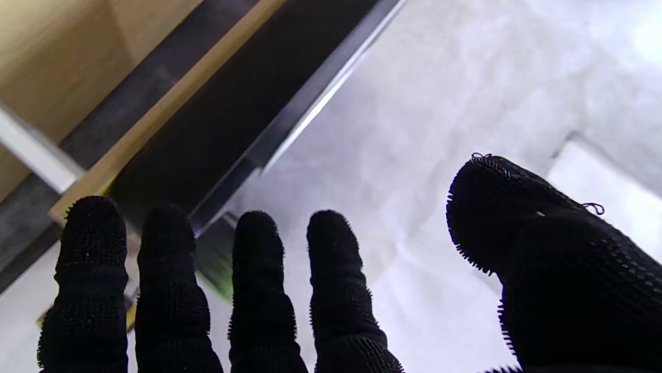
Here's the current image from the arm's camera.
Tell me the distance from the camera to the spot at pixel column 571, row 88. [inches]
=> 25 in
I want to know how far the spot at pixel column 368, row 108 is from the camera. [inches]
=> 22 in
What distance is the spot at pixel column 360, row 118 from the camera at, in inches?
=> 22 in
